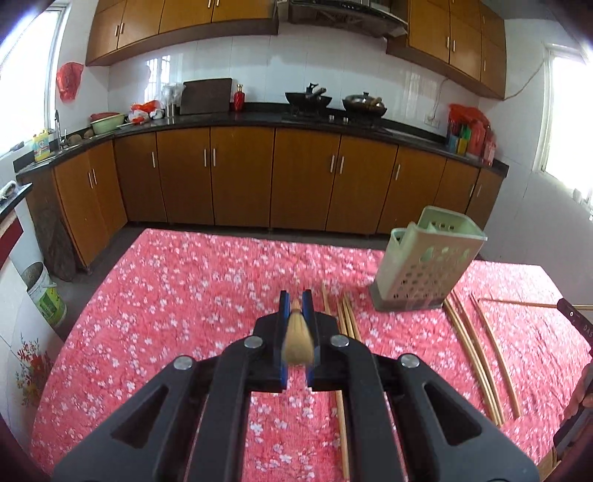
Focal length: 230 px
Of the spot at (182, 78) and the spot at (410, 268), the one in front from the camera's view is the spot at (410, 268).
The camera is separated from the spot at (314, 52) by 129 cm.
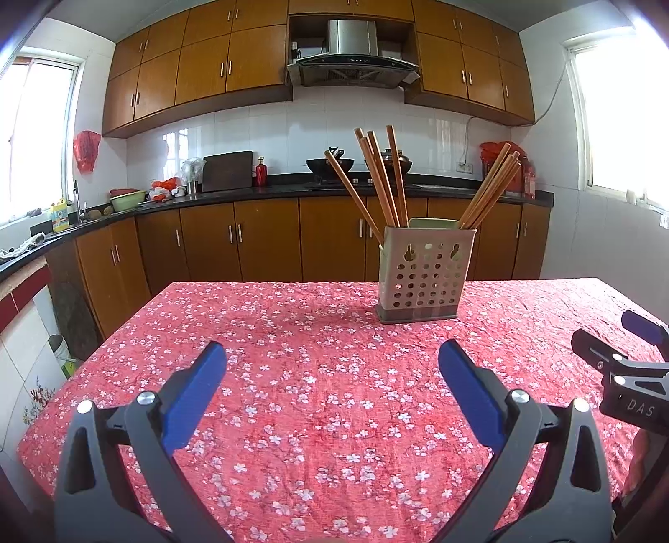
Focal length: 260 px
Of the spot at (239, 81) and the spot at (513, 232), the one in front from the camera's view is the spot at (239, 81).
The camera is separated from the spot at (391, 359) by 29 cm.
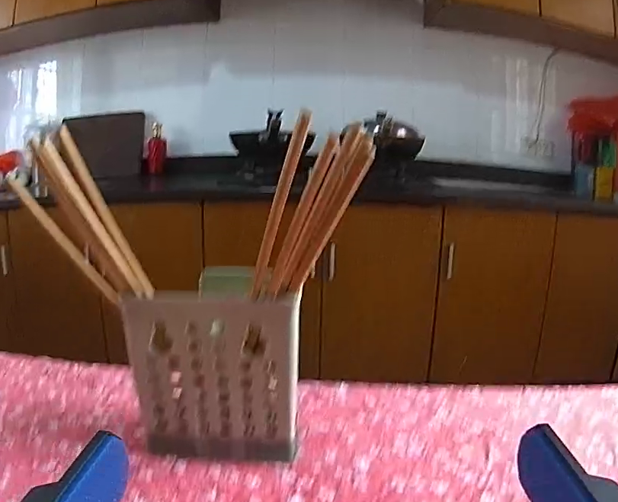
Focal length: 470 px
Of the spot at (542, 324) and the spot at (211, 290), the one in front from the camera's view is the spot at (211, 290).
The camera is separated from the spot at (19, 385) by 44 cm.
